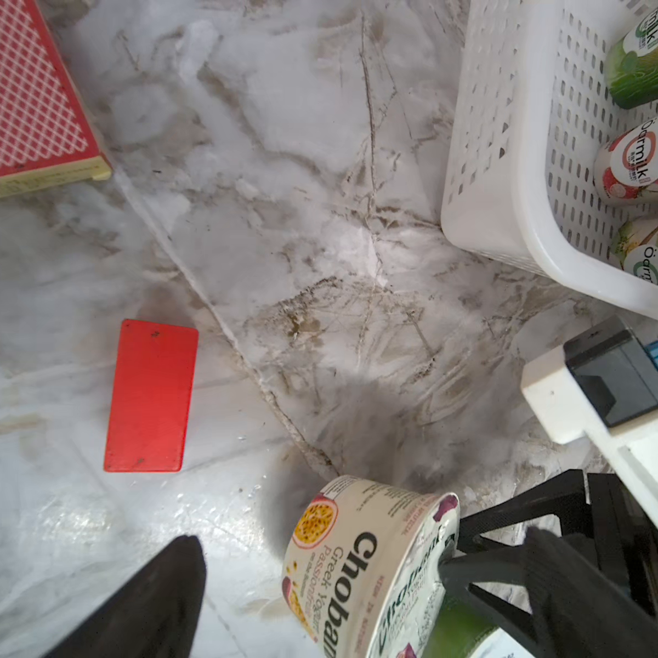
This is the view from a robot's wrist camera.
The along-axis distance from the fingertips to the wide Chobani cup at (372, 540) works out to four centimetres.
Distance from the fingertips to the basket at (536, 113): fourteen centimetres.
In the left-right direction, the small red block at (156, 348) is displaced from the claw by eight centimetres to the left.
